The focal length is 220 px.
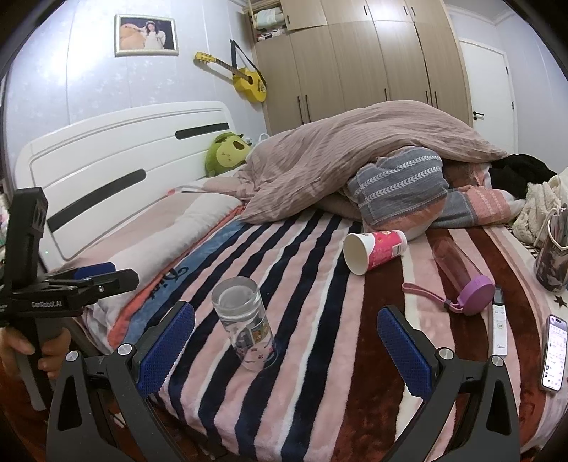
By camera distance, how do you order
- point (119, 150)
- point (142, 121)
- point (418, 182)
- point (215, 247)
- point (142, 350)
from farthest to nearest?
point (142, 121)
point (119, 150)
point (215, 247)
point (418, 182)
point (142, 350)

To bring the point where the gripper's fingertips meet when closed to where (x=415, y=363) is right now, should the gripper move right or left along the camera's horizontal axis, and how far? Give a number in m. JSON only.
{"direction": "right", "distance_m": 0.050}

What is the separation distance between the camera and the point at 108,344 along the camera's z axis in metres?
0.316

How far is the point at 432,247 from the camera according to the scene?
1.405 feet

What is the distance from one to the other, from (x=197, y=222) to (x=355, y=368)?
0.598m

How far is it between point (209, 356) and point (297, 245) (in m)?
0.341

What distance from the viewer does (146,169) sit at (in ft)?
2.789

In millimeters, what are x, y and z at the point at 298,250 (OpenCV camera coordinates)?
(36, 19, 533)

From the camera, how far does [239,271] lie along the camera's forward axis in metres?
0.496

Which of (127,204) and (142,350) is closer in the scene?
(142,350)

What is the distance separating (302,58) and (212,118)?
48.47 inches

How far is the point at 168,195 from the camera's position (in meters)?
0.924

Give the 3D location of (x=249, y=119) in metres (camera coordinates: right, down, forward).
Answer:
(-0.322, -1.167, 1.837)

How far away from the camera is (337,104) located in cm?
175.5

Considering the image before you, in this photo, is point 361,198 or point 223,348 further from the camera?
point 361,198

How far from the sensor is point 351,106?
171.2cm

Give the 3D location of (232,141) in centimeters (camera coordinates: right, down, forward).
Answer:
(-32.3, -64.7, 127.1)

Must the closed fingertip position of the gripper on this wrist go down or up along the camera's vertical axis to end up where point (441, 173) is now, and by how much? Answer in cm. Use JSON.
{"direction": "up", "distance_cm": 19.9}

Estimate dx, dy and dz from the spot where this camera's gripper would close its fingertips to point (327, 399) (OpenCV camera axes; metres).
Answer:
(0.055, 0.162, 0.091)

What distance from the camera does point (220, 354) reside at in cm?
30.8

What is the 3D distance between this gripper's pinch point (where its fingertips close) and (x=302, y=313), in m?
0.249

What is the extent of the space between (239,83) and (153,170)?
1.291m

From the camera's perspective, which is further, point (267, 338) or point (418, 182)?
point (418, 182)

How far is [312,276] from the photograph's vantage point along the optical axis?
44.5 centimetres

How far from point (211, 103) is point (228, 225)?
1090 millimetres

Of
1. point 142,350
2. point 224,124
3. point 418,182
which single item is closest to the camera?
point 142,350

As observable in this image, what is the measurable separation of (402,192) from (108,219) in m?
1.022
